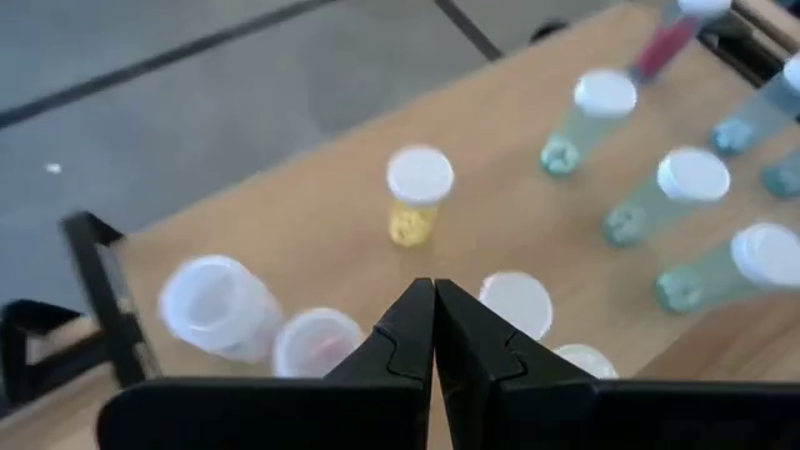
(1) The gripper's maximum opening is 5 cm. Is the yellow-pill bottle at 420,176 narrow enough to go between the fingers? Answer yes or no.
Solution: Yes
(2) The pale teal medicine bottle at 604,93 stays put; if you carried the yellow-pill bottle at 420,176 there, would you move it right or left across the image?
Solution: Right
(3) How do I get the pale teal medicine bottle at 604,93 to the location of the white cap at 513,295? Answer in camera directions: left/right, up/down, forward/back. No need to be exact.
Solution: 5 cm to the left, then 9 cm down, then 4 cm back
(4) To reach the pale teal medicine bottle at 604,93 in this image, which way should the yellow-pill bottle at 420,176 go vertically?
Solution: Up
